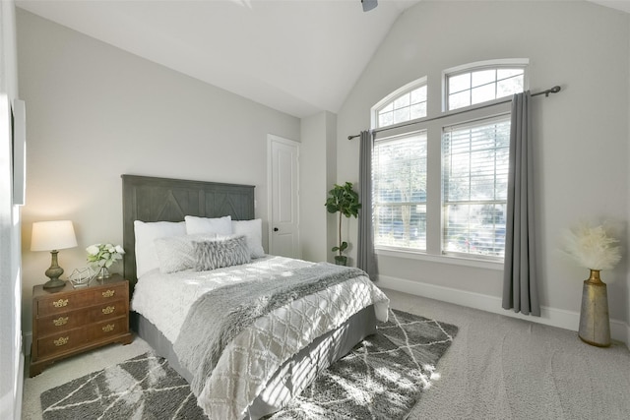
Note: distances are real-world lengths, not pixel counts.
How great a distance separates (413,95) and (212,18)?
277 cm

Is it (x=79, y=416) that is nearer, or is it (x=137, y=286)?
(x=79, y=416)

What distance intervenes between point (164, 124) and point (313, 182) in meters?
2.35

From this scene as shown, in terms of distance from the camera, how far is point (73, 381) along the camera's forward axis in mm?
1901

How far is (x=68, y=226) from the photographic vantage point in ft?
7.39

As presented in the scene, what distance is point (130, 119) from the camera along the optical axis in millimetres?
2855

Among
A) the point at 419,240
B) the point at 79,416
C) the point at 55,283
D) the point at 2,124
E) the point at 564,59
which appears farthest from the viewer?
the point at 419,240

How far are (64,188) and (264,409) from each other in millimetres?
2623

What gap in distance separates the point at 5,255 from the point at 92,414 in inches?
55.3

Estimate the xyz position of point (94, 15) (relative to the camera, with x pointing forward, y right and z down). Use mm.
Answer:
(2340, -1956, -1725)

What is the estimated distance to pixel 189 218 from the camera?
9.85 ft

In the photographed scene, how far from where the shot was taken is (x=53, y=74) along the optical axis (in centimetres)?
243

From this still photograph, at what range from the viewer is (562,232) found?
2643mm

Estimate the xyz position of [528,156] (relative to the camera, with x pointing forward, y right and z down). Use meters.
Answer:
(2.79, 2.25, -0.56)

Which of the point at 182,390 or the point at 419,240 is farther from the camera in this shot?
the point at 419,240

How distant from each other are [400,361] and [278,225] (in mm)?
2780

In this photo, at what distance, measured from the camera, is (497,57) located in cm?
309

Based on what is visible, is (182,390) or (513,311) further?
(513,311)

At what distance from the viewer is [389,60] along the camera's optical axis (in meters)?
4.01

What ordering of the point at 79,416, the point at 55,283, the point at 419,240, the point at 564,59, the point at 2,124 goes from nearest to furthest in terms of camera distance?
the point at 2,124 < the point at 79,416 < the point at 55,283 < the point at 564,59 < the point at 419,240

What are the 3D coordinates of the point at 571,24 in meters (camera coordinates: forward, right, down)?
(2.64, 2.57, -1.86)

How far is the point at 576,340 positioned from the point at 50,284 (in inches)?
184

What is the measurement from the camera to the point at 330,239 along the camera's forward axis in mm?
4523
